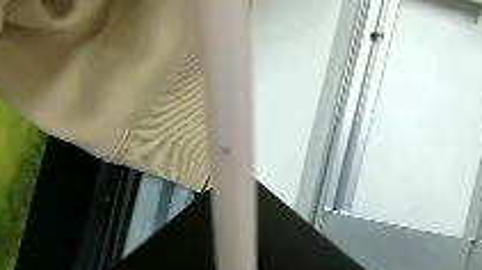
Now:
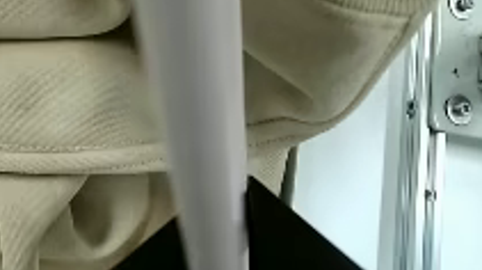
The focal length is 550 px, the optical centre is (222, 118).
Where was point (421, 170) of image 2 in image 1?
[371, 14]
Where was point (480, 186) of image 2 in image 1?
[434, 39]
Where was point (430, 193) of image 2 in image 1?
[378, 35]
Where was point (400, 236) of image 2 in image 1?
[344, 70]
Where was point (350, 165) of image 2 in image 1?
[307, 0]
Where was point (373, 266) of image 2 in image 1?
[313, 91]
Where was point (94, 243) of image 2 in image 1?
[57, 16]
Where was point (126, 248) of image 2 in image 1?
[86, 27]
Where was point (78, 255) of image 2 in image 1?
[43, 21]
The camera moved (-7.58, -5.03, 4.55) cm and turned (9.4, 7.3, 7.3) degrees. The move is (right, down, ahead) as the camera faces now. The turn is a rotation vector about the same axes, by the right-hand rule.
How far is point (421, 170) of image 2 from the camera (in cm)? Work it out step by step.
In image 1: (371, 14)
Lens distortion: small
Without the rotation = (371, 14) rotated by (-9.4, -7.3, -7.3) degrees = (288, 94)
Parallax in x = 288 − 421 = -133 px
Pixels from centre = 288 − 222 = 66 px
Depth = (focal length × move right − pixels from centre × move ahead) / parallax = (550 × (-7.58) − 66 × 4.55) / (-133) = (-4169 − 300.3) / (-133) = -4469.3 / (-133) = 33.6 cm
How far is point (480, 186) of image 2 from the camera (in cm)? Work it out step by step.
In image 1: (434, 39)
Lens distortion: small
Without the rotation = (434, 39) rotated by (-9.4, -7.3, -7.3) degrees = (349, 110)
Parallax in x = 349 − 480 = -131 px
Pixels from centre = 349 − 222 = 127 px
Depth = (focal length × move right − pixels from centre × move ahead) / parallax = (550 × (-7.58) − 127 × 4.55) / (-131) = (-4169 − 577.85) / (-131) = -4746.85 / (-131) = 36.2 cm
